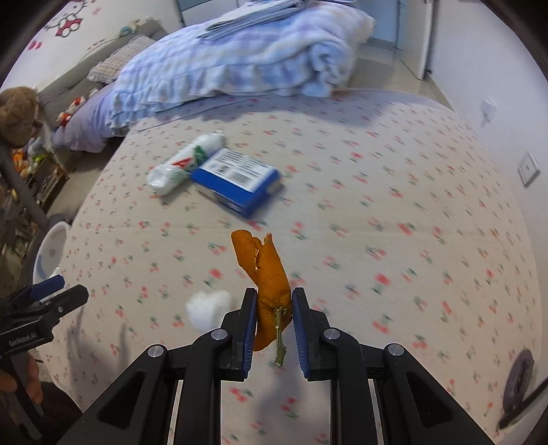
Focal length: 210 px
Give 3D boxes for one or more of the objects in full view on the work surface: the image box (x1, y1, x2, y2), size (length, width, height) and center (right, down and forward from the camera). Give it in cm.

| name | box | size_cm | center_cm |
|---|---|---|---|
| blue box | [191, 148, 282, 219] | [9.1, 6.2, 2.3] | [-4.3, -4.4, 22.7] |

